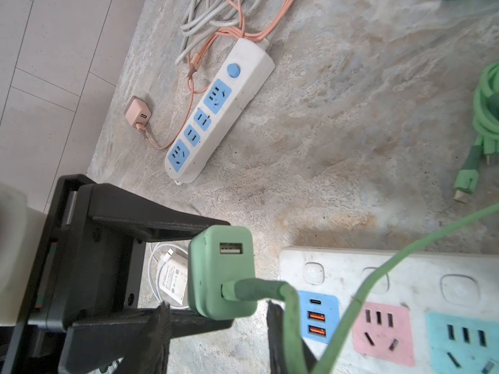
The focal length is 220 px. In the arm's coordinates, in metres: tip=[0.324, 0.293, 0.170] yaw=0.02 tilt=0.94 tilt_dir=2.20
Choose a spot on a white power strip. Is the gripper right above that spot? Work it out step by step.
White power strip: at (248, 66)
Going straight down, the gripper lands at: (304, 285)
Error right in the picture ≈ -0.040 m
Error up in the picture ≈ 0.222 m
Picture right, in the arm's axes = (cos(yaw), sin(yaw)) = (cos(0.02), sin(0.02)) = (1.000, 0.020)
Picture up, in the arm's axes = (-sin(yaw), cos(yaw)) = (-0.020, 1.000)
Move = error right × picture right + error up × picture up = -0.040 × (1.000, 0.020) + 0.222 × (-0.020, 1.000) = (-0.044, 0.221) m
New position = tip + move = (0.324, 0.293) + (-0.044, 0.221) = (0.280, 0.514) m
Length of the move = √((-0.044)² + 0.221²) = 0.225 m
Lined up (within 0.02 m)? 0.225 ≥ 0.02, so no
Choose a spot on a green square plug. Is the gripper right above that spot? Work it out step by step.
Green square plug: at (221, 248)
Going straight down, the gripper lands at: (304, 285)
Error right in the picture ≈ -0.002 m
Error up in the picture ≈ 0.027 m
Picture right, in the arm's axes = (cos(yaw), sin(yaw)) = (cos(0.02), sin(0.02)) = (1.000, 0.020)
Picture up, in the arm's axes = (-sin(yaw), cos(yaw)) = (-0.020, 1.000)
Move = error right × picture right + error up × picture up = -0.002 × (1.000, 0.020) + 0.027 × (-0.020, 1.000) = (-0.003, 0.027) m
New position = tip + move = (0.324, 0.293) + (-0.003, 0.027) = (0.321, 0.320) m
Length of the move = √((-0.003)² + 0.027²) = 0.027 m
Lined up (within 0.02 m)? 0.027 ≥ 0.02, so no
